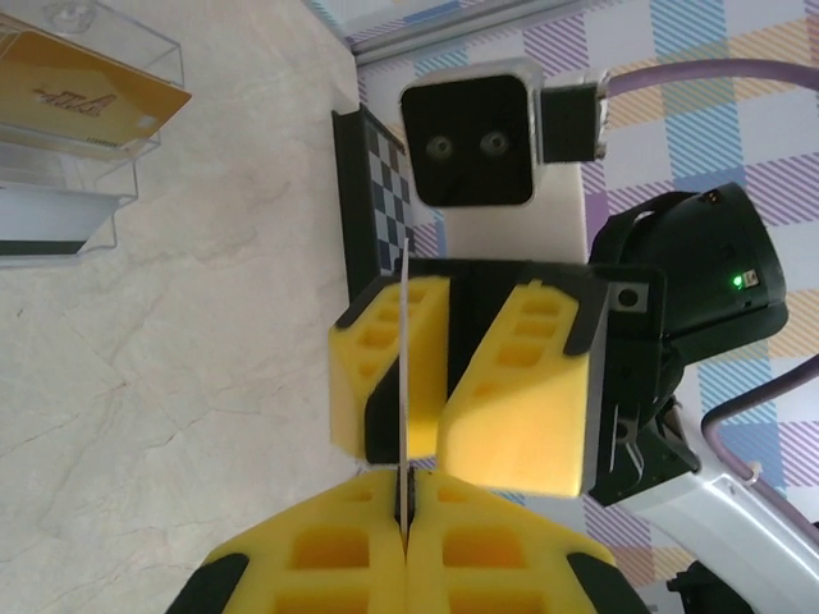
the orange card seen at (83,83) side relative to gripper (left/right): Left.
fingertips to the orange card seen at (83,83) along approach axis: 16.3 centimetres.
